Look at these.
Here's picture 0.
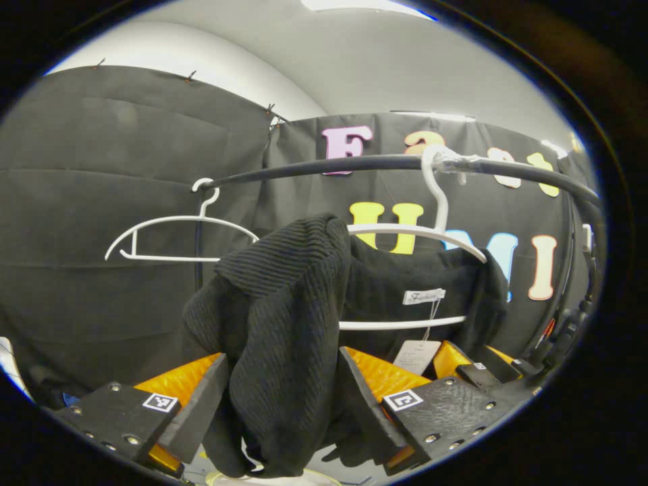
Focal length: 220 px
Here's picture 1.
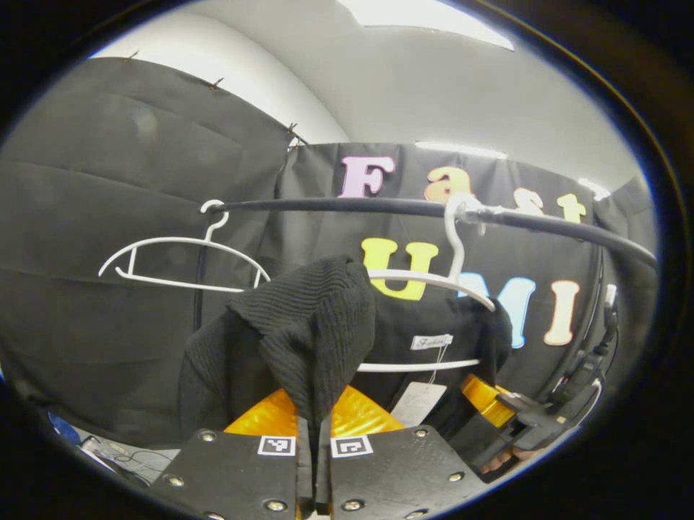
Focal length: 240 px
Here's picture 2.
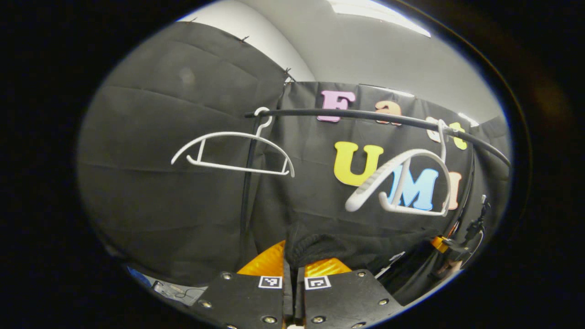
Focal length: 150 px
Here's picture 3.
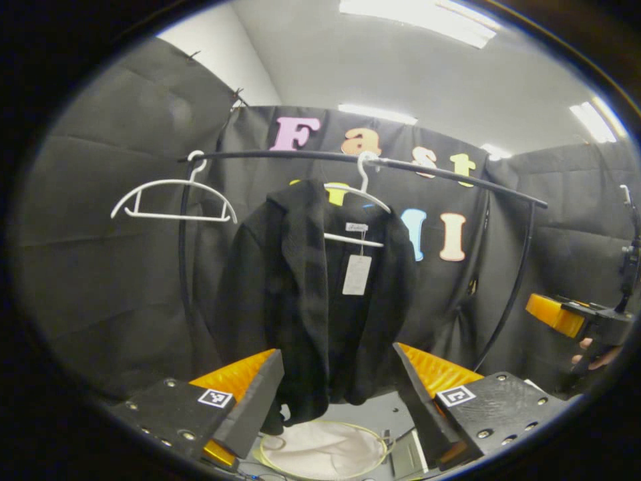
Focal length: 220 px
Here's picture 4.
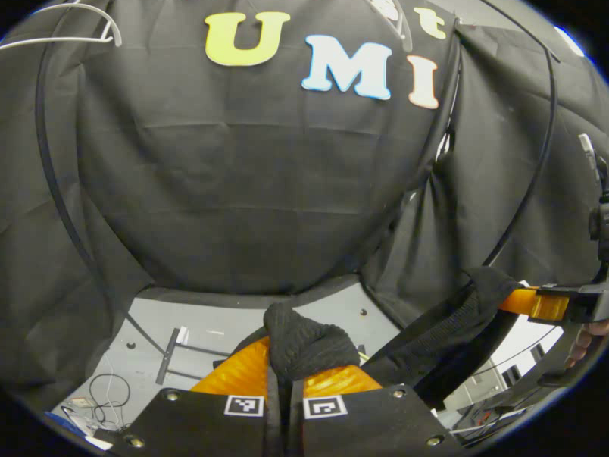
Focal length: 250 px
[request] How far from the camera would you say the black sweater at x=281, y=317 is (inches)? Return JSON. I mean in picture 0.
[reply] {"value_in": 4.3}
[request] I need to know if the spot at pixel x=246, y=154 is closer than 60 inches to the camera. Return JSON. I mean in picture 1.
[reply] {"value": true}
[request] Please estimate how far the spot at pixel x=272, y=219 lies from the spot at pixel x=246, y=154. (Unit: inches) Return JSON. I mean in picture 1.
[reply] {"value_in": 16.6}
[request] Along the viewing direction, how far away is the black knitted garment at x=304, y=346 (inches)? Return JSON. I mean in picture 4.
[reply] {"value_in": 4.5}
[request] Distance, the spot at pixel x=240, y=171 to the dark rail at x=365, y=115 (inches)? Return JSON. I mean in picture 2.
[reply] {"value_in": 34.2}
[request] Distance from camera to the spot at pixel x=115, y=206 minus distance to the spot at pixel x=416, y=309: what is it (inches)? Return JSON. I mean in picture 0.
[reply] {"value_in": 11.7}
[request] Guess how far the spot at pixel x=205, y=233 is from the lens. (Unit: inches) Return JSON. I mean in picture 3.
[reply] {"value_in": 42.5}
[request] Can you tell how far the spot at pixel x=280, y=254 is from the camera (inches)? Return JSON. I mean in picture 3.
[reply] {"value_in": 11.0}
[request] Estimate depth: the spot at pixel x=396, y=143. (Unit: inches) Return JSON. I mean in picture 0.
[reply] {"value_in": 36.8}
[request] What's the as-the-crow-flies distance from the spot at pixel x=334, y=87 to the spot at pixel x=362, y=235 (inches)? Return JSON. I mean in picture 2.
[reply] {"value_in": 51.2}
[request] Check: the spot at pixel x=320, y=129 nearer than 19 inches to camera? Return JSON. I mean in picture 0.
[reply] {"value": false}
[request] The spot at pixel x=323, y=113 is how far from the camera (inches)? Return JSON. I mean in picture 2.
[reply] {"value_in": 11.2}
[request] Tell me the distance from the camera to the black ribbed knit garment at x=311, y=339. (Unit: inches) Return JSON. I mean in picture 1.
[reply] {"value_in": 4.6}
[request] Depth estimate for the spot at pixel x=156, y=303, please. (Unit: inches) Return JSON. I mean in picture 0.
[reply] {"value_in": 26.6}
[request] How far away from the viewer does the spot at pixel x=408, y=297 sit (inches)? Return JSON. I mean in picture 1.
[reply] {"value_in": 35.4}
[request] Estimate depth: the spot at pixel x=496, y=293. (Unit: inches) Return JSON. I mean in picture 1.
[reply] {"value_in": 30.8}
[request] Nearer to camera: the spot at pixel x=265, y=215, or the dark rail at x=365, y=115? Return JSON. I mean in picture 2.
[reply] {"value": "dark rail at x=365, y=115"}
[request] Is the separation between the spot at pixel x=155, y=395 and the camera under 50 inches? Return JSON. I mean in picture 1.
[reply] {"value": true}
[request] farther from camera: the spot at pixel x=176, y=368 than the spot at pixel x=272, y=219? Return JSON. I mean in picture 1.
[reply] {"value": false}
